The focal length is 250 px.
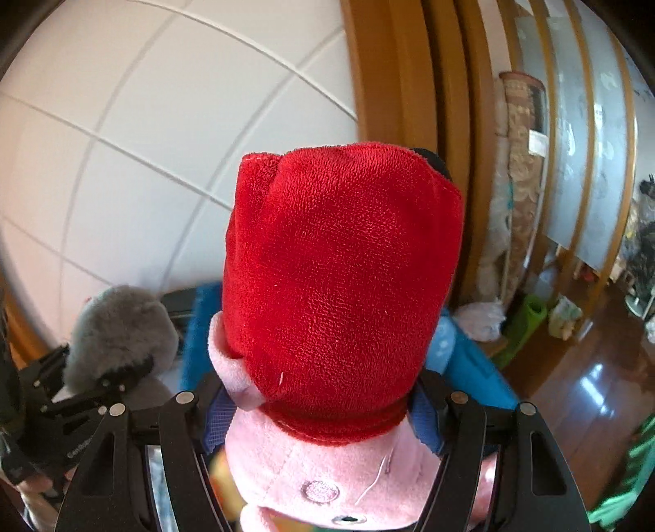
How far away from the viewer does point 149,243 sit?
0.603m

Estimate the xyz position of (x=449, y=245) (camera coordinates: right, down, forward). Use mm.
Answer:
(43, -11, 77)

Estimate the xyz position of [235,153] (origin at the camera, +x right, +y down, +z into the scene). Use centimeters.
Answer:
(-22.4, -32.1, 56.6)

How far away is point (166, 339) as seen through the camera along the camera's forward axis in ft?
0.532

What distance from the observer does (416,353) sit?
0.083m

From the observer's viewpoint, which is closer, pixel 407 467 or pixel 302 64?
pixel 407 467

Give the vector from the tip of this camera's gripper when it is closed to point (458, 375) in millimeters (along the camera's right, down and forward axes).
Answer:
(183, 95, 162)

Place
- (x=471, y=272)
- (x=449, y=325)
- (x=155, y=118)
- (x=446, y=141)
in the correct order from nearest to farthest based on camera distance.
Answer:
(x=449, y=325) < (x=155, y=118) < (x=446, y=141) < (x=471, y=272)

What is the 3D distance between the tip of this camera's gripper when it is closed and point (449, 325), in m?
0.247

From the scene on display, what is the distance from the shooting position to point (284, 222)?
70 millimetres

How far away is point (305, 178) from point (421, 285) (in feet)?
0.157

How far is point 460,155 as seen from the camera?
0.593 metres

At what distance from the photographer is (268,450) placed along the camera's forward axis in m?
0.093

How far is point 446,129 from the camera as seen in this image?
55.2 centimetres

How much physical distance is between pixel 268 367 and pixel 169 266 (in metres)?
0.730

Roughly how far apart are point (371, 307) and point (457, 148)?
0.733 m

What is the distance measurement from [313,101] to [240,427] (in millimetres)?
701

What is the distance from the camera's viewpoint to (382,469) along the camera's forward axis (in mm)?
89

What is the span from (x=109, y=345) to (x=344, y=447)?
170 mm

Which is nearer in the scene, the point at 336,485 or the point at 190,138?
the point at 336,485

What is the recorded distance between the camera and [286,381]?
0.260ft

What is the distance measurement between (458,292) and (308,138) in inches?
31.50

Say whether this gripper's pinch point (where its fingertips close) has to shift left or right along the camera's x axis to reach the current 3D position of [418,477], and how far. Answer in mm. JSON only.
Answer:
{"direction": "right", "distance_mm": 47}

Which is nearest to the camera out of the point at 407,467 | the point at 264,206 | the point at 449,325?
the point at 264,206

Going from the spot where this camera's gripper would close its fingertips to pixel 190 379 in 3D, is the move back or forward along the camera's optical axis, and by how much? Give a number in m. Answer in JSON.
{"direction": "forward", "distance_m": 0.153}

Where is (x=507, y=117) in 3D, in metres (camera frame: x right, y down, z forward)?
(0.671, -0.586, 0.594)

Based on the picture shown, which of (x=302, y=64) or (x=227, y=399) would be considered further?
(x=302, y=64)
